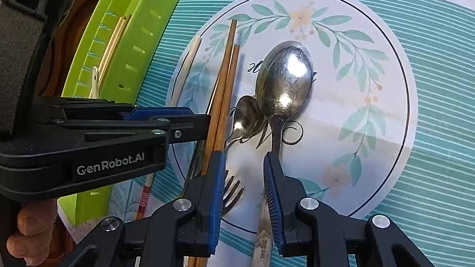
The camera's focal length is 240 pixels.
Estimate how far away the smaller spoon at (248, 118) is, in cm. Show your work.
Real span: about 3.1 cm
Edges: (244, 139), (253, 96)
Apparent span = sqrt((253 - 244)^2 + (139 - 96)^2) = 44 px
Distance = focal length * real span / apparent span = 240 * 3.1 / 44 = 16.9 cm
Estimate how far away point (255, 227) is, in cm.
15.5
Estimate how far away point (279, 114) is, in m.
0.154
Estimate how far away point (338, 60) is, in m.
0.155
